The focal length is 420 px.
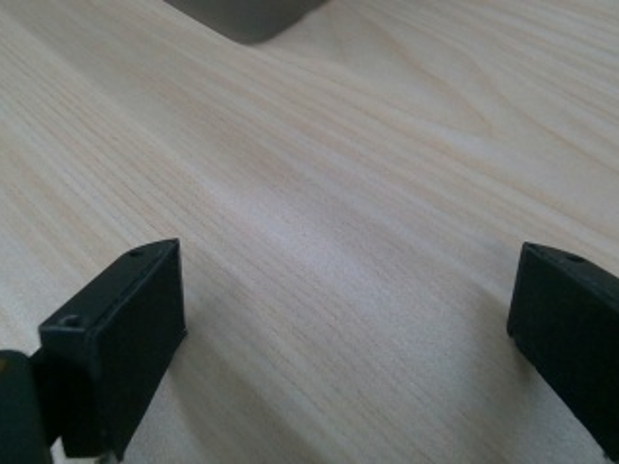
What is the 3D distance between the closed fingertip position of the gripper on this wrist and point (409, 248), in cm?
1.9

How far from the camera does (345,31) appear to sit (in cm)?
15.7

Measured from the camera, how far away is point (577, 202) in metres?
0.121

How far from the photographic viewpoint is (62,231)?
0.375 feet

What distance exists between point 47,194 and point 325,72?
96 mm

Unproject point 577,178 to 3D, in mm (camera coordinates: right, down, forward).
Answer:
(80, -16, 125)

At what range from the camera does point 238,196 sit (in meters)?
0.120

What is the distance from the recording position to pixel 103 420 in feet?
0.196

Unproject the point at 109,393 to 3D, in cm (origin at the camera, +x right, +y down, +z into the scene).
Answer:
(-2.9, 2.4, 6.1)

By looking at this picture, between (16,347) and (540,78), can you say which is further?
(540,78)

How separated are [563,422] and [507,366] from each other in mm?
15

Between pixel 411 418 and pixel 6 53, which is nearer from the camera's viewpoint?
pixel 411 418

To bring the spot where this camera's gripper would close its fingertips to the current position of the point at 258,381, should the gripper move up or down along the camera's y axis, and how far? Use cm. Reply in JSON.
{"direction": "down", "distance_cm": 2.8}

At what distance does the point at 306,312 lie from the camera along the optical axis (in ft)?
0.341

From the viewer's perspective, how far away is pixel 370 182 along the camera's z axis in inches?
4.86

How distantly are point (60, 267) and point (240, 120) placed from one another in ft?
0.221

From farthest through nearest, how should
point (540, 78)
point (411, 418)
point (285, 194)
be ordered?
point (540, 78), point (285, 194), point (411, 418)

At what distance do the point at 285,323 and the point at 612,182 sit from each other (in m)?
0.105

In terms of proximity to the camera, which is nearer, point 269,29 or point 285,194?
point 285,194

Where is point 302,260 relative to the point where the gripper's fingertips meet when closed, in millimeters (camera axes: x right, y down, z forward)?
(-9, 1, -2)

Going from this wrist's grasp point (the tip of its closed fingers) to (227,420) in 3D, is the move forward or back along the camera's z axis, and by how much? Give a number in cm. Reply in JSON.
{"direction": "back", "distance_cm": 2.1}

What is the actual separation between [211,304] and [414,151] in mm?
75

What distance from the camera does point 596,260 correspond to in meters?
0.112

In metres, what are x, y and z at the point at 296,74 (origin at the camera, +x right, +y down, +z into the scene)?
(-0.004, -0.055, 0.146)

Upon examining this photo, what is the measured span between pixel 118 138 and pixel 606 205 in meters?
0.146

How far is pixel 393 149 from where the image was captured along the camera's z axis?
129mm

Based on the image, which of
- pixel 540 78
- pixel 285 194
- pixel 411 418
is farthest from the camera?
pixel 540 78
